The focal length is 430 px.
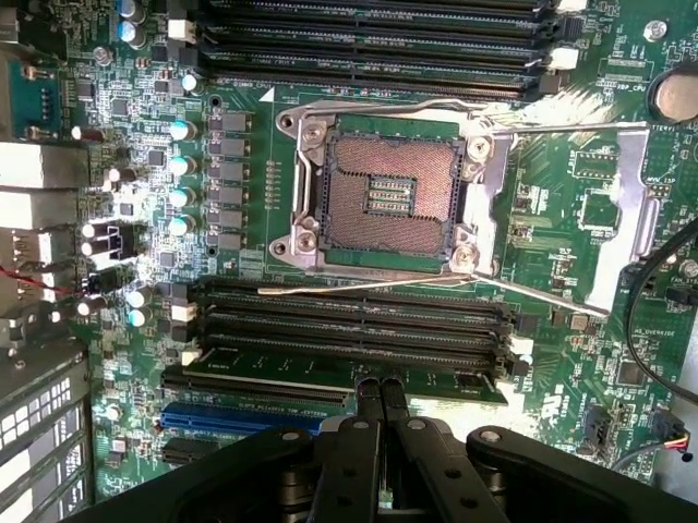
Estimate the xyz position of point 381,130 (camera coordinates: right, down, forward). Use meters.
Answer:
(0.014, -0.058, 0.183)

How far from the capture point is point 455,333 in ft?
0.640

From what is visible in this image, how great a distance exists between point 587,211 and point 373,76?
0.354ft

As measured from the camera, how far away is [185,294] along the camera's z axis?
0.184 m

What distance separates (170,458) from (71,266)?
10.5 cm

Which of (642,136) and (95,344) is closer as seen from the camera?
(642,136)

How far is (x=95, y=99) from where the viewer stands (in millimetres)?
188

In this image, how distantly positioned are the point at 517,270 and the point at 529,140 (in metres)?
0.056

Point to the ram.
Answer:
(328, 372)

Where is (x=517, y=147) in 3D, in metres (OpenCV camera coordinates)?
(0.071, -0.050, 0.180)

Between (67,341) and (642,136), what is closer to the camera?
(642,136)

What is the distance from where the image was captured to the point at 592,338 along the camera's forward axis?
0.640 feet

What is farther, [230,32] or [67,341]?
[67,341]

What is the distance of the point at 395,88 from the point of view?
0.581 ft

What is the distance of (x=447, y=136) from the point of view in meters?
0.181

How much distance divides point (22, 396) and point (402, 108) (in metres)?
0.197

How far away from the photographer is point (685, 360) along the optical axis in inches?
7.67

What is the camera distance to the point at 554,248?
18.8 cm

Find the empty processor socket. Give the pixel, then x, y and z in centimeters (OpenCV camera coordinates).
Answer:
[387,195], at (1.7, -3.1, 18.7)
